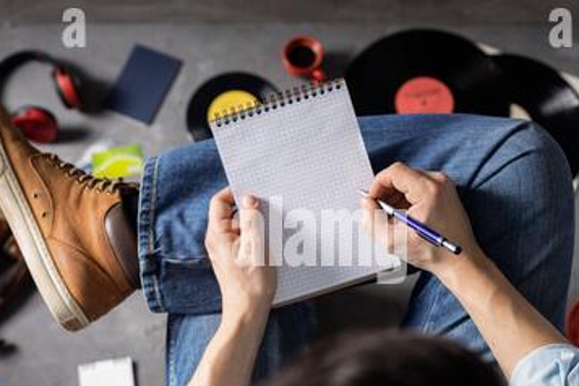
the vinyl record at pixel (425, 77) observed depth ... 1.8 m
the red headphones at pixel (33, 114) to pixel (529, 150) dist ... 0.8 m
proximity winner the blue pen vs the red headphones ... the blue pen
